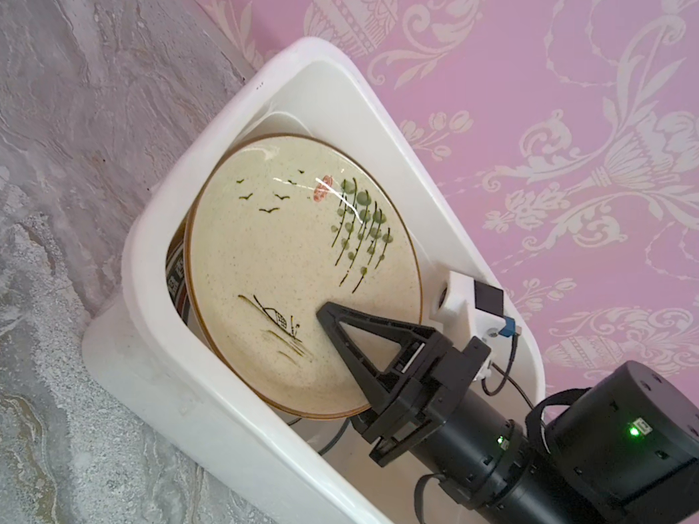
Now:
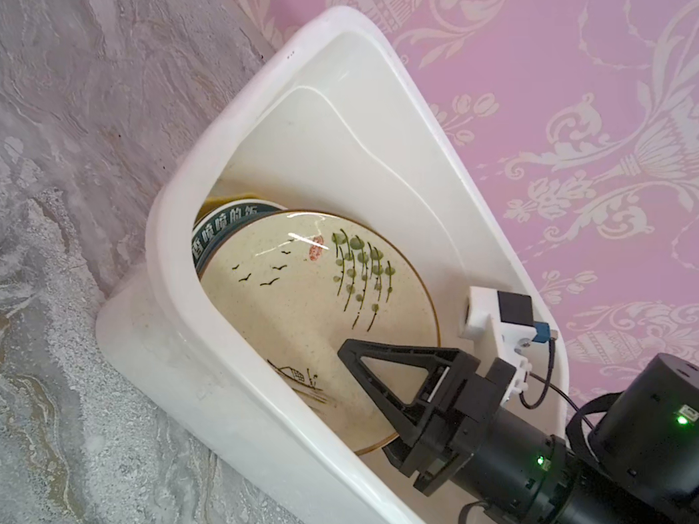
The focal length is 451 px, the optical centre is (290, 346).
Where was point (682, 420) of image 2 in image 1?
[634, 431]
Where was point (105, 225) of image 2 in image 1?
[90, 247]
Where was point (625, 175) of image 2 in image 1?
[597, 186]
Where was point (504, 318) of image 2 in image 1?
moved
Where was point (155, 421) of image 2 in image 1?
[142, 437]
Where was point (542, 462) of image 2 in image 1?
moved
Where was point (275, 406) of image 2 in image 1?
[248, 422]
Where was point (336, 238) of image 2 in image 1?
moved
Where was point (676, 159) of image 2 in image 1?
[644, 171]
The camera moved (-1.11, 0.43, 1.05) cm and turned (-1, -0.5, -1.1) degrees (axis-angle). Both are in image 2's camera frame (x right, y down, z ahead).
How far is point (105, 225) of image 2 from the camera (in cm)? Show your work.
In image 1: (90, 247)
Lens distortion: small, but non-square pixels can throw off triangulation
Depth by eye ≈ 33.5 cm
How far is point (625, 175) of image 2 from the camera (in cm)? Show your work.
In image 1: (597, 186)
Lens distortion: small, but non-square pixels can throw off triangulation
Depth by eye ≈ 46.5 cm
